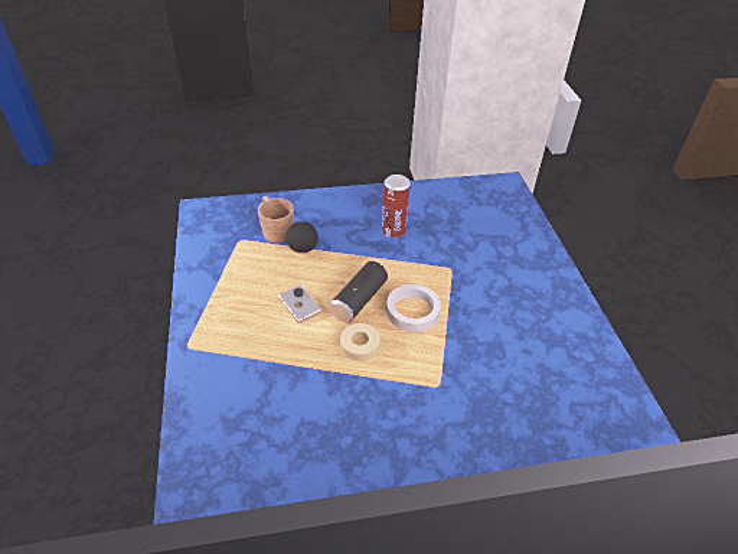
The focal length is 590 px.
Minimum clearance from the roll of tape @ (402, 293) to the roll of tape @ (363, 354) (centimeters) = 4.4
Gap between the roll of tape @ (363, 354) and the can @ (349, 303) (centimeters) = 1.0
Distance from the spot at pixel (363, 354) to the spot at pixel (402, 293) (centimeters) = 16.8
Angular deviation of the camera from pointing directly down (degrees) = 45
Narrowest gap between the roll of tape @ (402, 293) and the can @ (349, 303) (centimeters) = 2.5
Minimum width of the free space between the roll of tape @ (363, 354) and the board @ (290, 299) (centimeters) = 7.0
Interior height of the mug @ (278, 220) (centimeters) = 6.1
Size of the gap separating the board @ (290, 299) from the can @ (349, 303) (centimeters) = 2.0
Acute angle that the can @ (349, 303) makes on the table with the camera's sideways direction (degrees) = 58
